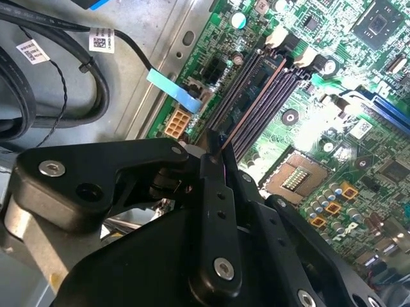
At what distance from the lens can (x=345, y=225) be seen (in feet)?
0.753

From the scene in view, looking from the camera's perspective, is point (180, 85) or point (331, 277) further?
point (180, 85)

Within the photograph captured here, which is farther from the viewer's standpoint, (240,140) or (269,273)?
(240,140)

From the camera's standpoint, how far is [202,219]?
0.077 metres

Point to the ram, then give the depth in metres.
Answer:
[219, 140], 0.149 metres

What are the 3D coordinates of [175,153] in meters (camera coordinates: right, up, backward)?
(-0.013, 0.000, -0.112)

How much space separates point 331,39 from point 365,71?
3.4 cm

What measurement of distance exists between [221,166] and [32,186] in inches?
3.17

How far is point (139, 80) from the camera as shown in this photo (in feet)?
0.568

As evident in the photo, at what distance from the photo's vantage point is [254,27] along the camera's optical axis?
14.6cm

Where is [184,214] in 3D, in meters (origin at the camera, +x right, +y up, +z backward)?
(-0.007, -0.021, -0.086)

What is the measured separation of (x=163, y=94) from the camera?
172 millimetres

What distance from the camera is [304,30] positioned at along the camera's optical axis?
5.84 inches

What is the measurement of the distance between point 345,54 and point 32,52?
193 mm

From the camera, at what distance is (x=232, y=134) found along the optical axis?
16.5 centimetres

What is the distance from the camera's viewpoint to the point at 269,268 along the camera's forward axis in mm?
72

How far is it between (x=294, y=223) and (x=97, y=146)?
0.082 m

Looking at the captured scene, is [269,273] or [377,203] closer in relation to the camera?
[269,273]

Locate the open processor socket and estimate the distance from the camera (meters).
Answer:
(291, 180), 0.202 meters
